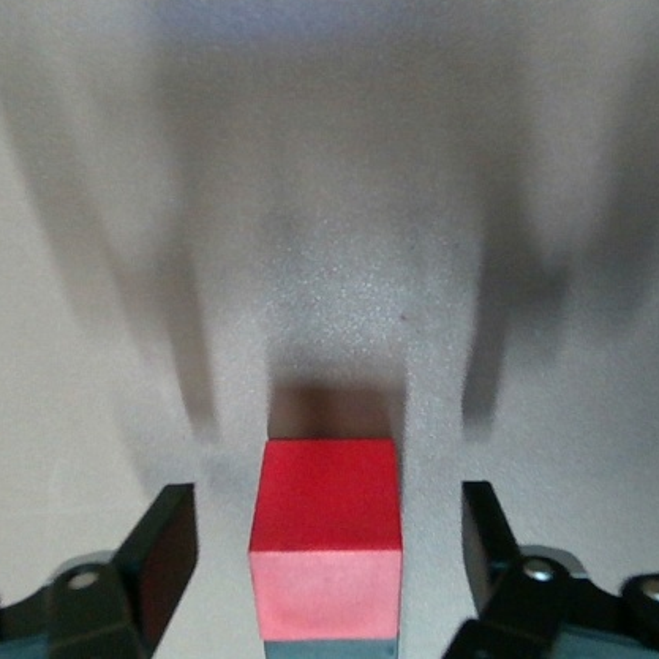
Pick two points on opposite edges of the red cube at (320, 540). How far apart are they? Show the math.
Actual size ≈ 3.3 cm
Endpoints: (252, 540), (400, 540)
Apparent size = 400 - 252 = 148 px
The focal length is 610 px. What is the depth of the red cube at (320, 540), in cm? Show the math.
Distance from the camera = focal length · actual size / apparent size = 610 · 3.3 / 148 = 13.6 cm
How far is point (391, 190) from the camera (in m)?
0.131
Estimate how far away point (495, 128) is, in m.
0.124
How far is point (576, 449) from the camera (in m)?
0.167
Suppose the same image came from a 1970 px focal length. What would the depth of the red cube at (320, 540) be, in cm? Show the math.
Distance from the camera = focal length · actual size / apparent size = 1970 · 3.3 / 148 = 43.9 cm
